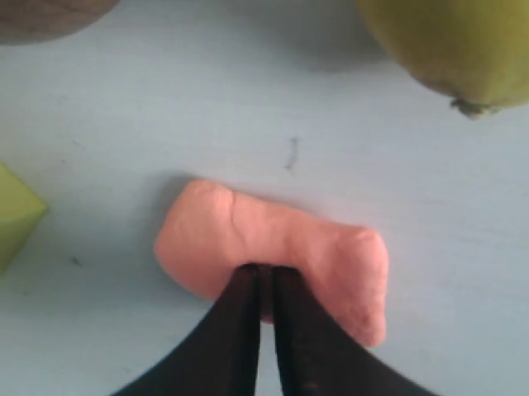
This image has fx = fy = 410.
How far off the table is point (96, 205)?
Point (96, 205) is 0.000 m above the table.
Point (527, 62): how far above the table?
Relative to the table, the height of point (527, 62) is 0.045 m.
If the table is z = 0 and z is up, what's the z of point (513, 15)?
Point (513, 15) is 0.050 m above the table.
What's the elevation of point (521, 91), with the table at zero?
Measured up from the table, point (521, 91) is at 0.038 m.
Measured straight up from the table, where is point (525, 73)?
Measured up from the table, point (525, 73) is at 0.043 m.
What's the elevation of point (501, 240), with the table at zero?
Measured up from the table, point (501, 240) is at 0.000 m.
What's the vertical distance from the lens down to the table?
The camera is 0.115 m above the table.
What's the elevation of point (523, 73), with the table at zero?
Point (523, 73) is 0.043 m above the table.
